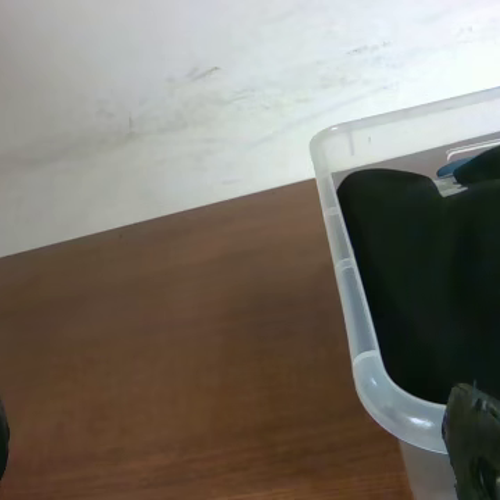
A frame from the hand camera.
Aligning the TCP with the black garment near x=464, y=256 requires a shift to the right.
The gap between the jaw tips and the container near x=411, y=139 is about 31 centimetres.
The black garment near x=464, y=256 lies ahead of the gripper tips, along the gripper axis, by 10 centimetres.
